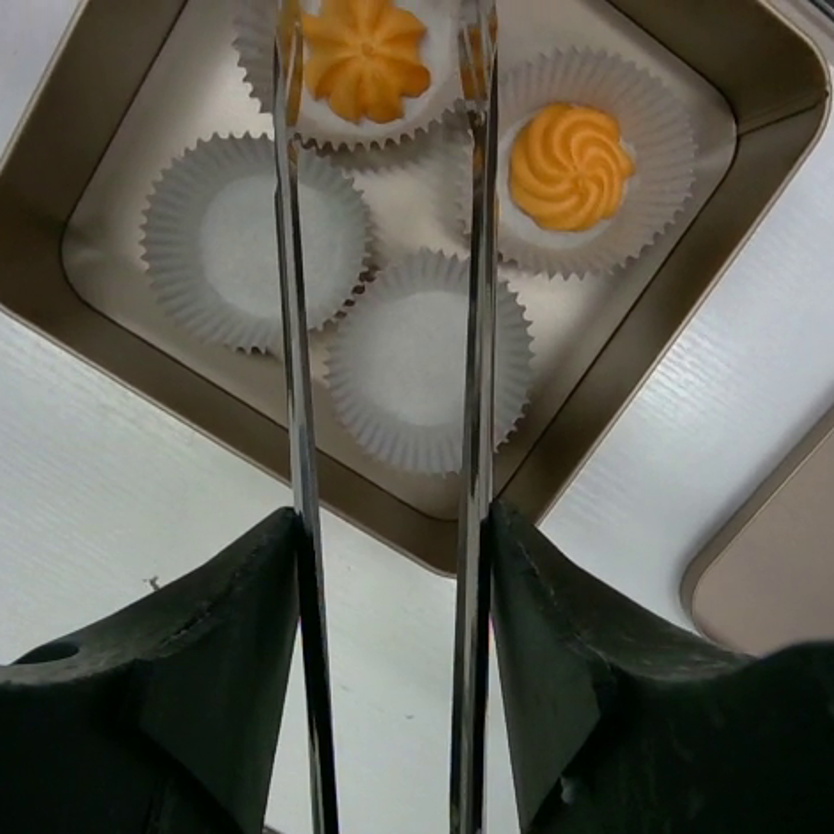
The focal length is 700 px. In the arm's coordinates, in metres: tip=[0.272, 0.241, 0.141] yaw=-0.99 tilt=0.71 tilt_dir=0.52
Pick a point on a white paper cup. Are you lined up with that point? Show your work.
White paper cup: pixel (209, 243)
Where the gripper would land if lowered vertically: (392, 438)
Error right in the image ≈ -0.061 m
Error up in the image ≈ 0.069 m
Image right, in the arm's axes = (cos(yaw), sin(yaw)) = (cos(-0.99), sin(-0.99)) = (0.549, -0.836)
Image up, in the arm's axes = (-sin(yaw), cos(yaw)) = (0.836, 0.549)
Move = error right × image right + error up × image up = -0.061 × (0.549, -0.836) + 0.069 × (0.836, 0.549) = (0.024, 0.089) m
Goal = tip + move = (0.272, 0.241) + (0.024, 0.089) = (0.296, 0.330) m
Length of the move = √(0.024² + 0.089²) = 0.092 m
Lined up (within 0.02 m)? 0.092 ≥ 0.02, so no
